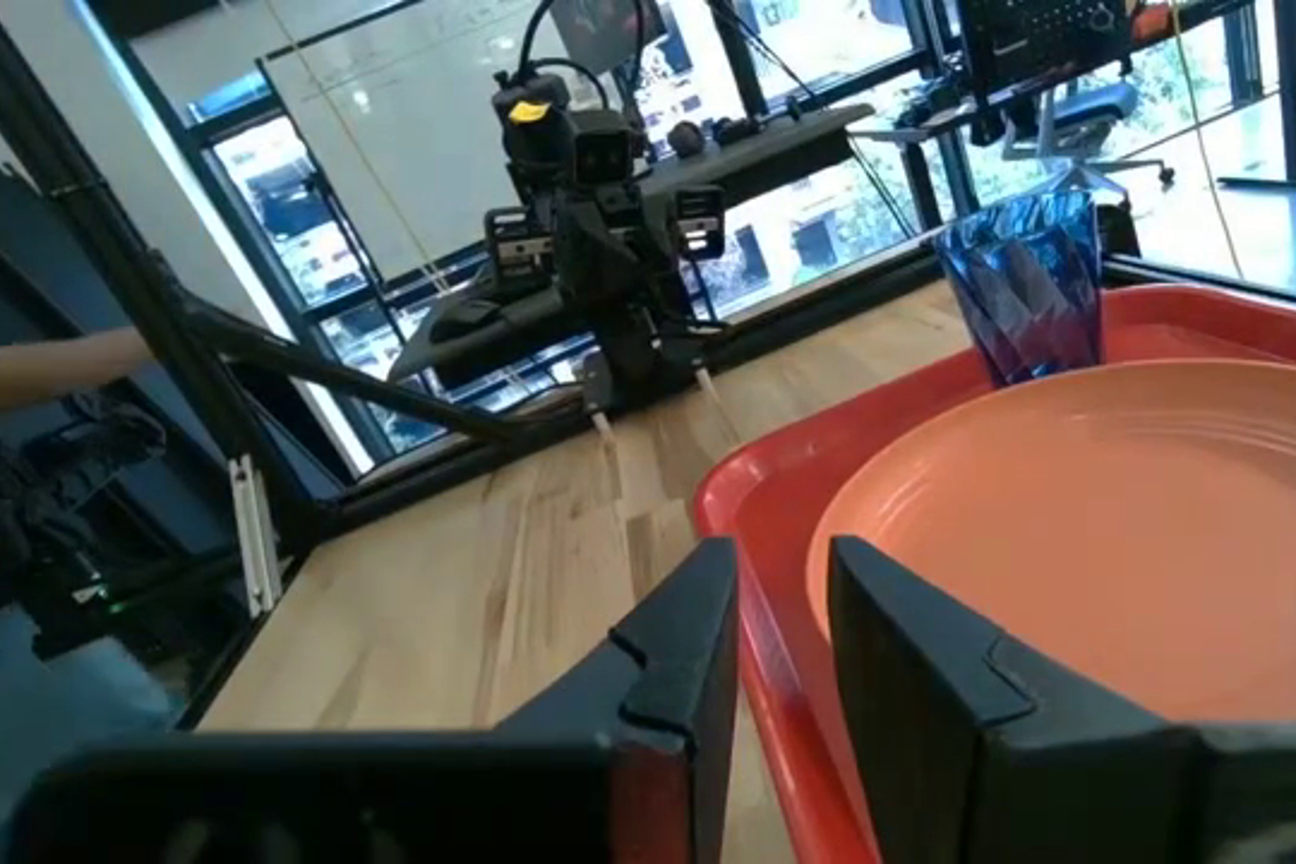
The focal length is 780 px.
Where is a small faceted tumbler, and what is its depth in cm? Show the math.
Location: (1021, 260)
Opposite edges: (960, 305), (1099, 270)
Size in pixels = sqrt((1099 - 960)**2 + (305 - 270)**2) = 143 px
Actual size ~ 7.7 cm
Distance = focal length * actual size / size in pixels = 780 * 7.7 / 143 = 42.0 cm
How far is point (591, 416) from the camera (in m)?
0.760
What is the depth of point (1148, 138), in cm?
345.1
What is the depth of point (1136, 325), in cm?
52.4
